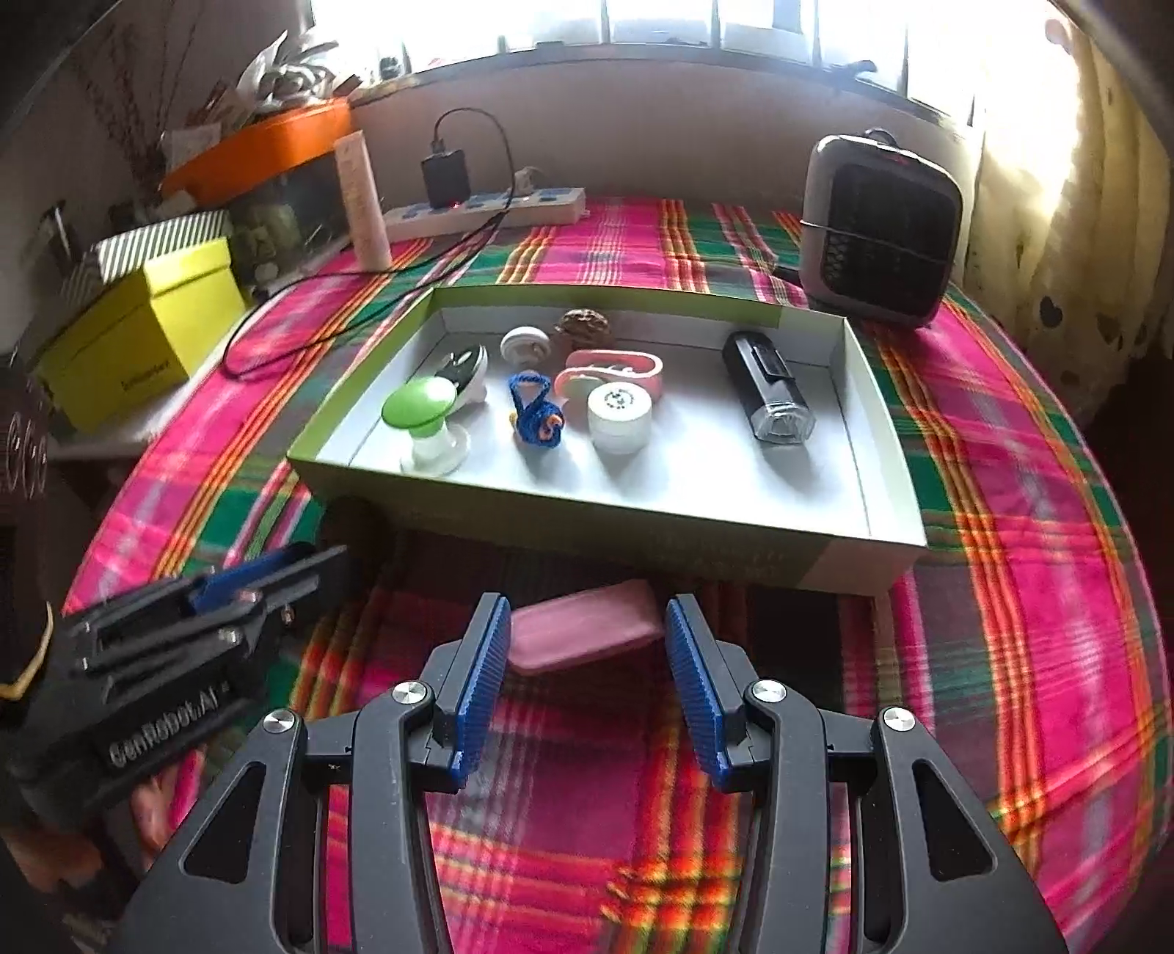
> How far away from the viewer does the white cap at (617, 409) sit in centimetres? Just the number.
18.4
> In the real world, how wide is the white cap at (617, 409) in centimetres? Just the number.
2.6
